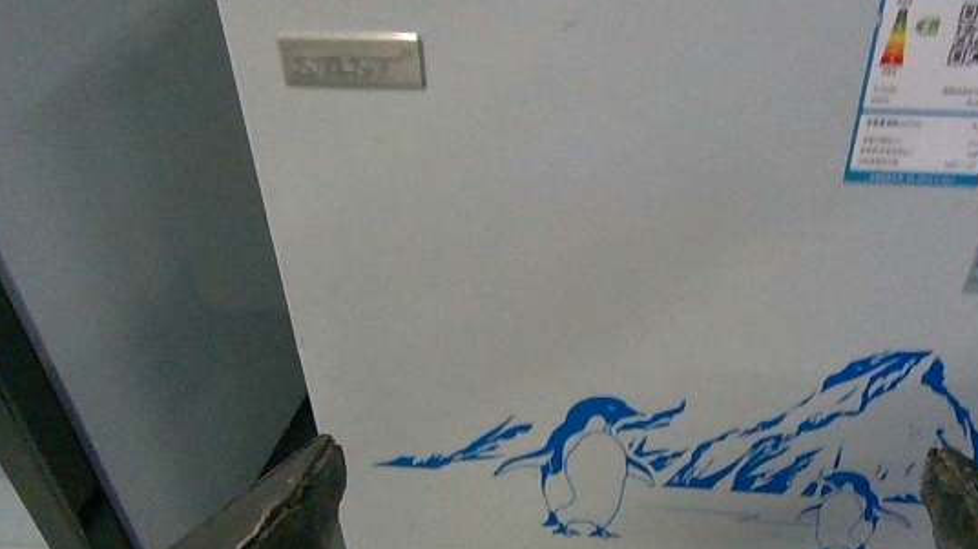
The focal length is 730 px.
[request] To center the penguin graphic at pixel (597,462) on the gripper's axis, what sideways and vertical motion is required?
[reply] 1.1 centimeters right, then 24.4 centimeters down
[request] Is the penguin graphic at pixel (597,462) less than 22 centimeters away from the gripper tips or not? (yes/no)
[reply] no
